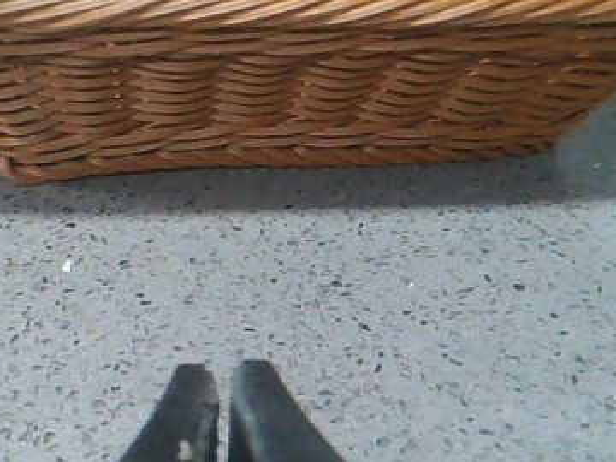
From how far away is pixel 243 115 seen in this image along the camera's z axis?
23.2 cm

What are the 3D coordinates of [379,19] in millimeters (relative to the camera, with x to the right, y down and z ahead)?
(16, -48, 193)

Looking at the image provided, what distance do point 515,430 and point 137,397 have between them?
0.257ft

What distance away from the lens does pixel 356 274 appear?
216 millimetres

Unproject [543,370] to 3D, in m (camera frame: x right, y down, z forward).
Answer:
(0.051, 0.031, 0.193)

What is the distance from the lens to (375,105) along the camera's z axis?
235 millimetres

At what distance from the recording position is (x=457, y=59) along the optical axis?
21.6 cm

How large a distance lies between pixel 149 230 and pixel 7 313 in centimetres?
4.6

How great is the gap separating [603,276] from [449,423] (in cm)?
7.0

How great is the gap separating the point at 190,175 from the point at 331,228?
0.156 ft

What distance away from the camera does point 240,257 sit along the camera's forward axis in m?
0.219

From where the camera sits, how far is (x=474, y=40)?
209mm

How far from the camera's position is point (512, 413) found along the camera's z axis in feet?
0.597

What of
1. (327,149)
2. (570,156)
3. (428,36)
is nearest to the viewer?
(428,36)

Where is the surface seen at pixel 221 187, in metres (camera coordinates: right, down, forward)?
(-0.025, -0.013, 0.245)

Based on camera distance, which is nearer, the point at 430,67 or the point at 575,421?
the point at 575,421

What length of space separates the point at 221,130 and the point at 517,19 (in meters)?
0.083

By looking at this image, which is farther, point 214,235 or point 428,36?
point 214,235

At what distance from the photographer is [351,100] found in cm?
23.2

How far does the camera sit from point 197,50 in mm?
200

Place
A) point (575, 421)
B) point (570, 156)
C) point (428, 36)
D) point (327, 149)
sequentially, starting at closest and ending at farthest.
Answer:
point (575, 421) < point (428, 36) < point (327, 149) < point (570, 156)

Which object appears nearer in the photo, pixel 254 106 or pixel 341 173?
pixel 254 106

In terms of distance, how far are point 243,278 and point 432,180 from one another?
0.073 metres
